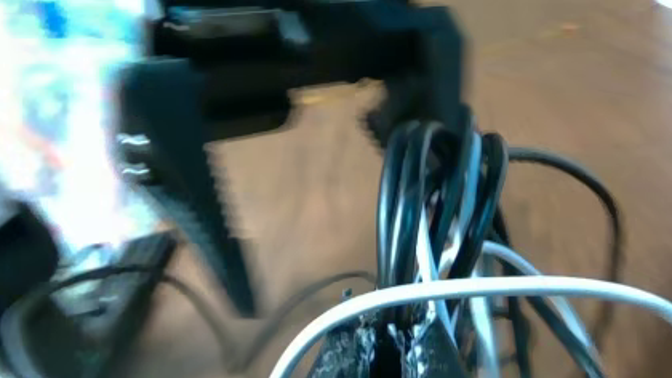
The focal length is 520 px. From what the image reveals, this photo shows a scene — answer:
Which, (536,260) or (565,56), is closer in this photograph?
(536,260)

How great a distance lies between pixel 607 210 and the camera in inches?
16.73

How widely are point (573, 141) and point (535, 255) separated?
0.186 meters

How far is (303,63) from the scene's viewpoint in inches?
7.15

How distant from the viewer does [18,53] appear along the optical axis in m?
0.926

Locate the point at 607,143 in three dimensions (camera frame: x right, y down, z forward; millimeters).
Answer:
(278, -47, 509)

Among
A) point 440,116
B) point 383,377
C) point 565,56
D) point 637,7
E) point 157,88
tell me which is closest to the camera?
point 383,377

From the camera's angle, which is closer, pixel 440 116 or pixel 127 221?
pixel 440 116

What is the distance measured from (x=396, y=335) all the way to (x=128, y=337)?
1.544 ft

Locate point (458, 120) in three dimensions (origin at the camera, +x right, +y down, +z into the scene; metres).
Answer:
(0.046, -0.025, 0.189)

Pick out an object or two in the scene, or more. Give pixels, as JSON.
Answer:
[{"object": "white cable", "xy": [509, 287]}]

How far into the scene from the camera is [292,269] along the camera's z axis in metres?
0.515

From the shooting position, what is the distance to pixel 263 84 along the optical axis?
0.637 ft

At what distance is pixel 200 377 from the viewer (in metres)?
0.430

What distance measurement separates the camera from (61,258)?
1.427 ft

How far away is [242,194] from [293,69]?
1.718 feet

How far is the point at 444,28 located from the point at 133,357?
0.422 meters

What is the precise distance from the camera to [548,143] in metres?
0.548
